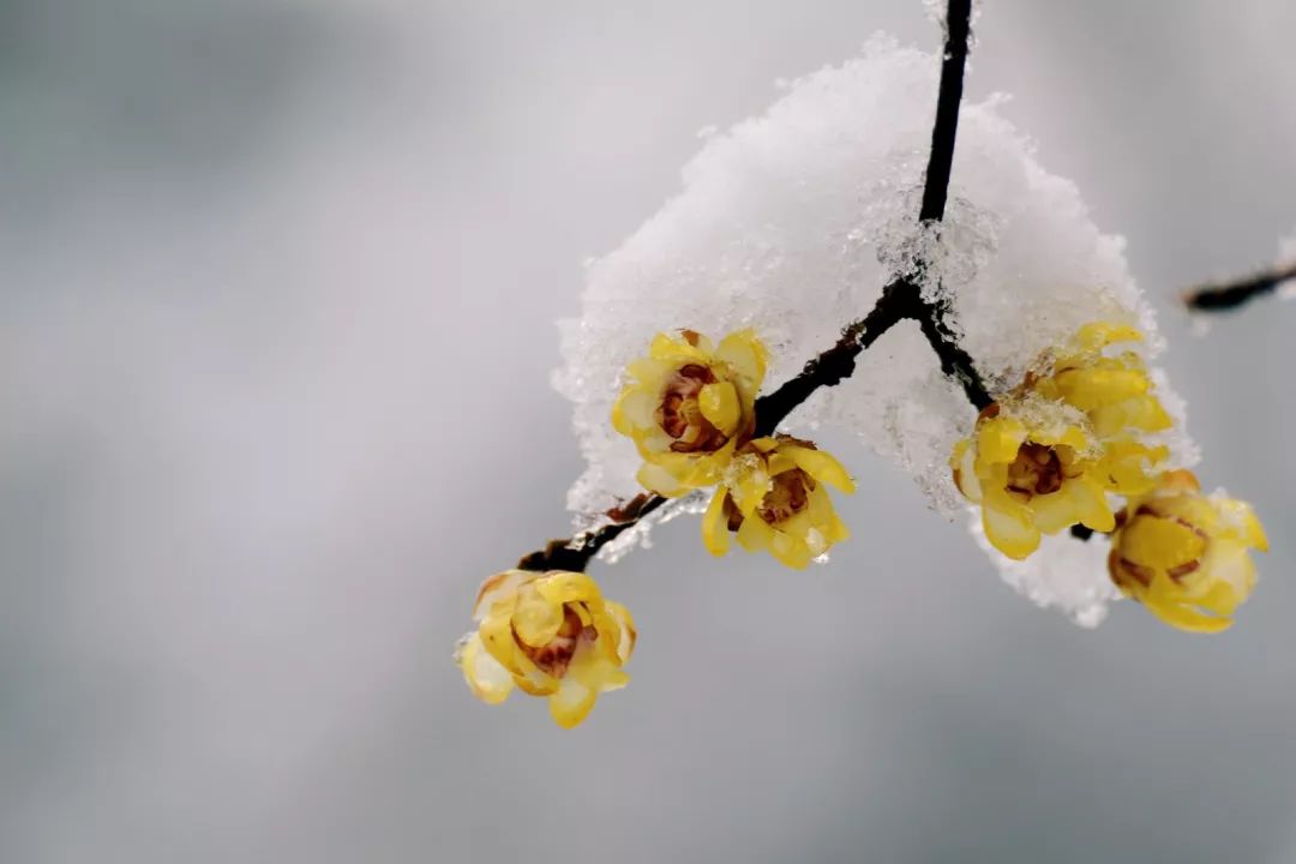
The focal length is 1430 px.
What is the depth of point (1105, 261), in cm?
17.8
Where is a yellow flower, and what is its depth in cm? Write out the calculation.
Position in the image: (546, 641)
Opposite edges: (466, 636), (631, 651)
Apparent size = √((631 - 466)² + (651 - 636)²) = 166 px
Actual size ≈ 2.1 cm
Distance from the camera = focal length · actual size / apparent size = 1430 · 2.1 / 166 = 18.1 cm
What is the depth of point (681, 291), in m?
0.183
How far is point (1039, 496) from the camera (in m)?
0.165
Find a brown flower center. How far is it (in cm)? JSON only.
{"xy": [689, 412], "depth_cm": 16.5}
